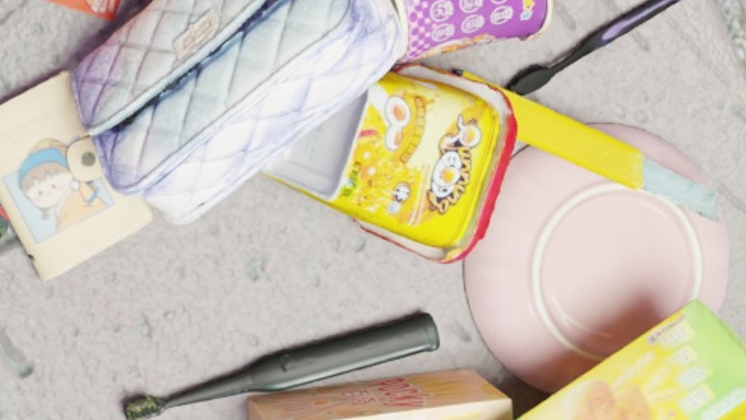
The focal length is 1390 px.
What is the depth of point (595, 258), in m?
0.925
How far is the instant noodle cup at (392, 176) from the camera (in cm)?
86.0
